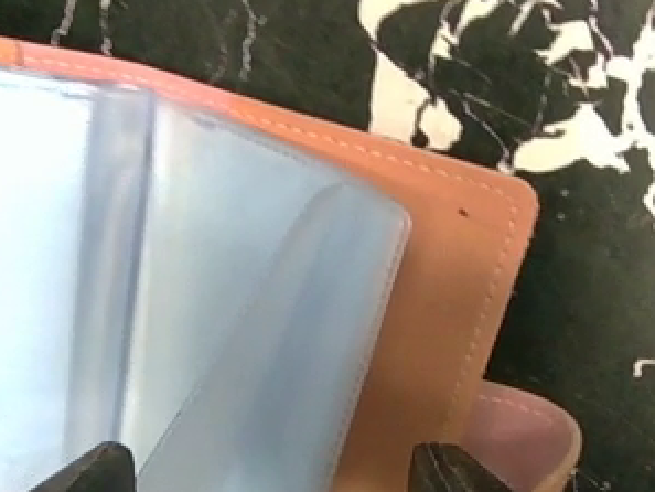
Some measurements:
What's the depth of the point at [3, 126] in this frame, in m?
0.159

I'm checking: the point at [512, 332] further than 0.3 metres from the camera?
nope

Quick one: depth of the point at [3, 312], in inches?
6.7

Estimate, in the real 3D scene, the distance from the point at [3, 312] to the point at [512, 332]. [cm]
10.0

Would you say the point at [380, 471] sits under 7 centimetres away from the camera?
nope

